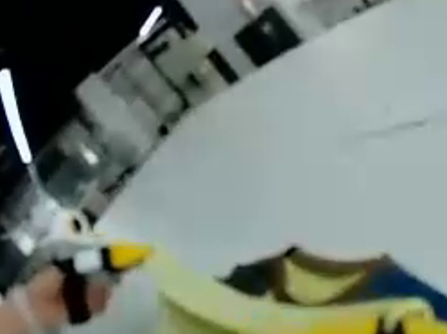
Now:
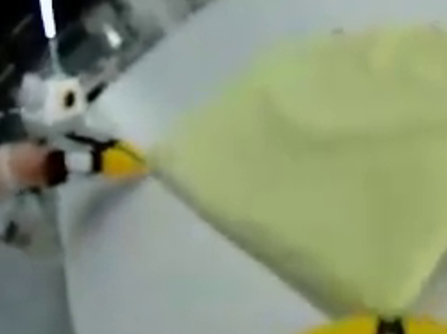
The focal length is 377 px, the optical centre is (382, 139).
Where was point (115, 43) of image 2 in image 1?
[93, 162]
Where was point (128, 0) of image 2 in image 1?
[97, 118]
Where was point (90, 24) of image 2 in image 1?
[65, 145]
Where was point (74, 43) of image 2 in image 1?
[53, 167]
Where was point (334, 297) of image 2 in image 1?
out of view
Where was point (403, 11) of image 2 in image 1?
[349, 215]
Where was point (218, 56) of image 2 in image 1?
[184, 236]
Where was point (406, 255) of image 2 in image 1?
out of view
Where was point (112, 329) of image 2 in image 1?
out of view
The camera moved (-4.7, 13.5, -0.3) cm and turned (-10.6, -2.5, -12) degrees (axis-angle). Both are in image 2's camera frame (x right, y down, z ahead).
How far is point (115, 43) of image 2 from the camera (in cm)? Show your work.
Match in image 1: (93, 162)
Lens distortion: too large to triangulate
Estimated depth ≈ 464.8 cm
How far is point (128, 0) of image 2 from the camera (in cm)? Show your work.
Match in image 1: (97, 118)
Lens distortion: too large to triangulate
Estimated depth ≈ 469.8 cm
